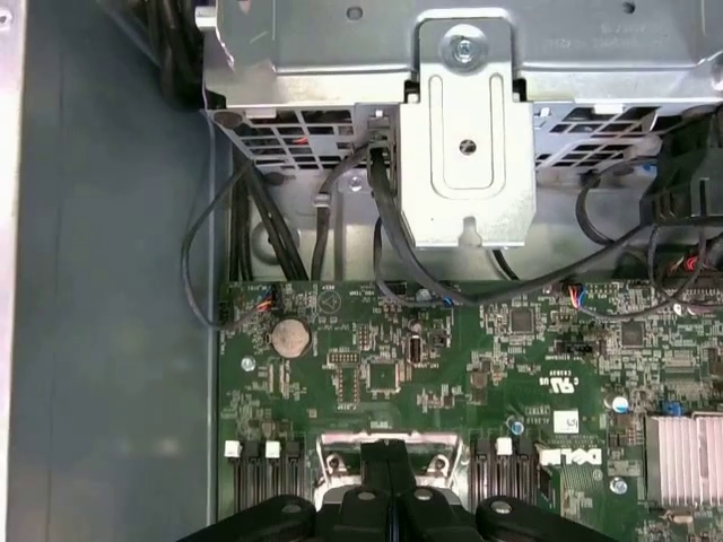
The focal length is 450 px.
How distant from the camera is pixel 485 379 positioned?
0.771 feet

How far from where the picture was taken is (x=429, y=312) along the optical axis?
0.785ft

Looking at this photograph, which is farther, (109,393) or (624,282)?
(624,282)

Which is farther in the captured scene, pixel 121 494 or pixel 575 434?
pixel 575 434

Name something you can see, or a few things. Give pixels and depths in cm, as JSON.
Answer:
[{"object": "finned heatsink", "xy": [684, 457], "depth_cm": 22.2}]

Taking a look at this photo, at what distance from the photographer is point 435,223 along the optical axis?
0.525ft

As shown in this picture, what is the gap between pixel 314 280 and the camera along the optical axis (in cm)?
25.4

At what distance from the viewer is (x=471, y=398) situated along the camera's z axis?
236 mm

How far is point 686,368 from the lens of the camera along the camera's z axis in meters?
0.233

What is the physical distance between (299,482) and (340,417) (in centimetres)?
4.0

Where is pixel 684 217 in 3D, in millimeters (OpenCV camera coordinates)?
(124, -22, 169)

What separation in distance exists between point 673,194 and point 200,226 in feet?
0.684

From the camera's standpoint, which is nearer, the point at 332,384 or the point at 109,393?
the point at 109,393

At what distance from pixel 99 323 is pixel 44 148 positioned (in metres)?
0.055

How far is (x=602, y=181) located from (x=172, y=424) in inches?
10.13

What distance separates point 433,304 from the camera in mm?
237

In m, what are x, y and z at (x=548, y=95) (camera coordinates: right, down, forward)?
(0.069, -0.066, 0.163)

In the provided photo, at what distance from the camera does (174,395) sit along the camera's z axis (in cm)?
19.5
